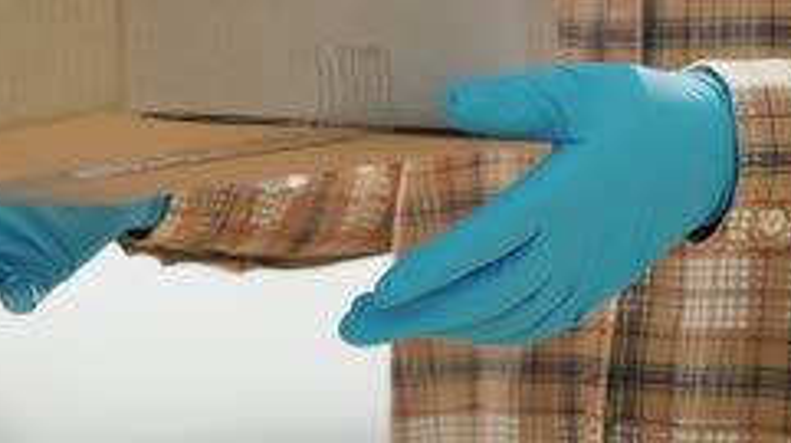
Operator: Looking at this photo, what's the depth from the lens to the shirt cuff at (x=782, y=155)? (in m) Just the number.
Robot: 1.7
